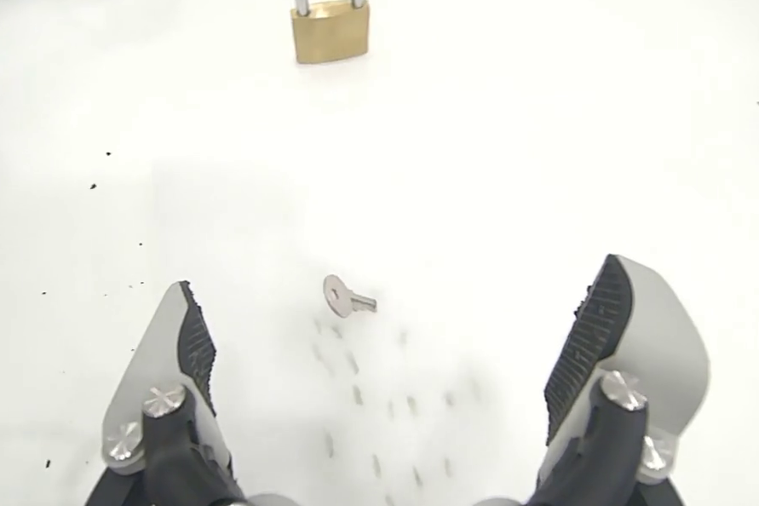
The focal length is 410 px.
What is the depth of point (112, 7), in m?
0.253
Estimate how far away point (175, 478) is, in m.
0.068
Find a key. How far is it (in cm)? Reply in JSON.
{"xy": [342, 301], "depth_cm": 19.1}
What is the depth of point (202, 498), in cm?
6.5
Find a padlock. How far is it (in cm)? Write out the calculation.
Location: (331, 29)
Edge pixels: (296, 6), (369, 6)
Size in the image = 369 - 296 = 73 px
Actual size ≈ 4.1 cm
Distance = focal length * actual size / size in the image = 410 * 4.1 / 73 = 23.0 cm
